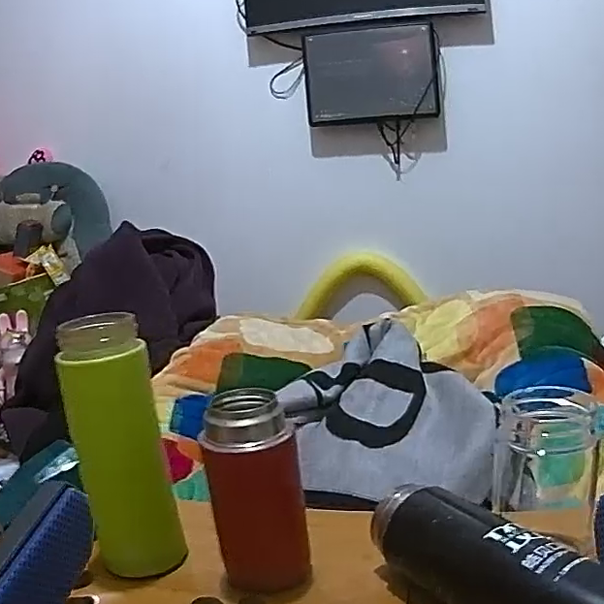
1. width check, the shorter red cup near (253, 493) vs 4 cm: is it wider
Yes.
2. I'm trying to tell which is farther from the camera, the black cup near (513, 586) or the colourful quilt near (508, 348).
colourful quilt
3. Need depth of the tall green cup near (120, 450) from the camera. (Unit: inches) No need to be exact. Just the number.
14
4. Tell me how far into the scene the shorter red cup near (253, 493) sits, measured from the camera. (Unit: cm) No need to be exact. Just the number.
35
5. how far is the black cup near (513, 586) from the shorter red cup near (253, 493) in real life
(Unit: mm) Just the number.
160
